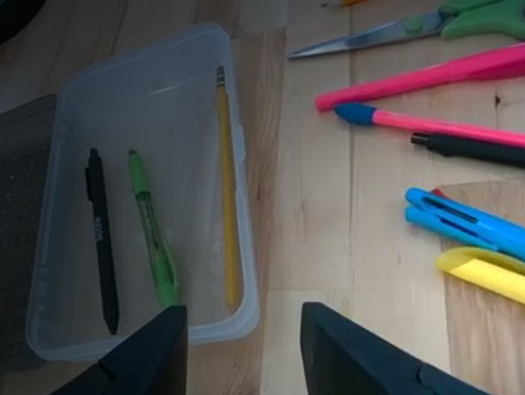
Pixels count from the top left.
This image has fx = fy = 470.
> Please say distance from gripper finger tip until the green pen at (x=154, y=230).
7.6 in.
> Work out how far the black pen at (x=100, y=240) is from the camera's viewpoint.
12.0 in.
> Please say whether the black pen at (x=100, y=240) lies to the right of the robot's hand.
No.
